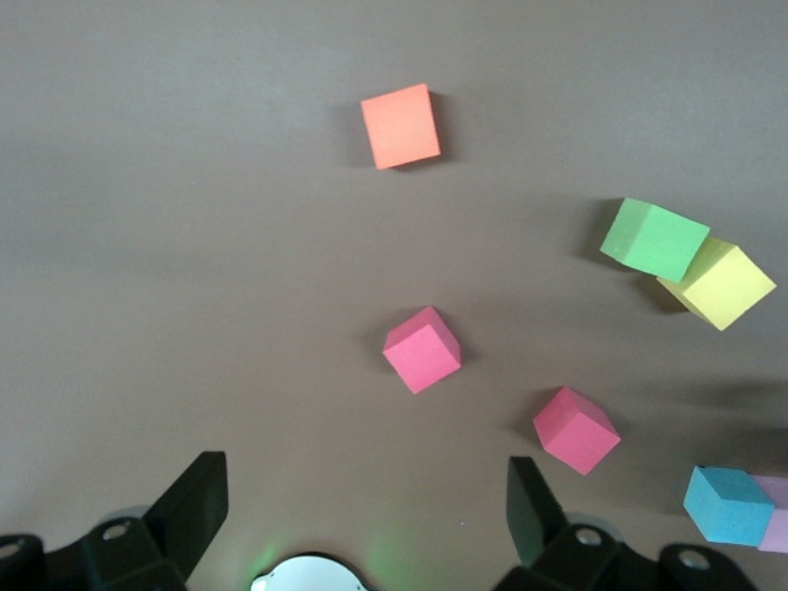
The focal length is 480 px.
To bring the tool in line with the yellow block at (723, 283), nudge it right.
To bring the tool in line with the green block at (655, 240), nudge it right.
In image space, the end effector points at the green block at (655, 240) after moving up.
Only counting the approach direction, the green block at (655, 240) is forward of the fingertip plane by 29.1 centimeters.
The yellow block at (723, 283) has a depth from the camera of 45.2 centimeters.
